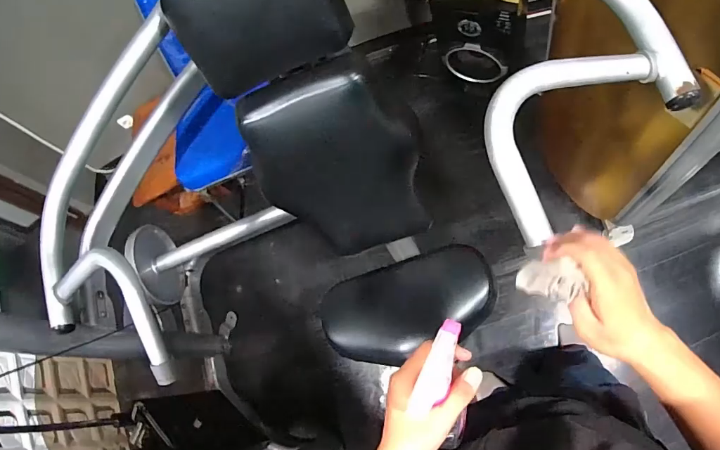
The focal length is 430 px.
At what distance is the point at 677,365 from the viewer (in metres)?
0.294

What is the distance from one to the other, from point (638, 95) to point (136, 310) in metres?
1.009

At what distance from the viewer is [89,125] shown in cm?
62.2

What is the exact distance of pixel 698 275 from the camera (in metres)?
1.129

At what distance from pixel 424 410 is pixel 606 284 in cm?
18.7

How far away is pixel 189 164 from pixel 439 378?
111.8 cm

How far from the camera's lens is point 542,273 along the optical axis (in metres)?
0.343

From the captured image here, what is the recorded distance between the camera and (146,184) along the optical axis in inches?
58.99

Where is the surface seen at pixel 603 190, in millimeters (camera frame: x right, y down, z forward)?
(742, -106, 1172)

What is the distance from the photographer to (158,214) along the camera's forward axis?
1764 millimetres

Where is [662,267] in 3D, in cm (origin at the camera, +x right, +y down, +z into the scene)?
(99.4, 15.2, 117.9)

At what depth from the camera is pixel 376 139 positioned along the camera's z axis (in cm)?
74.9

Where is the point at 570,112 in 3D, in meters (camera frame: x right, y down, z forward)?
(0.496, -0.274, 0.924)

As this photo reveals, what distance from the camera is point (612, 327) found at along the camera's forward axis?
1.038ft

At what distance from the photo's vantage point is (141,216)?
165.2 centimetres
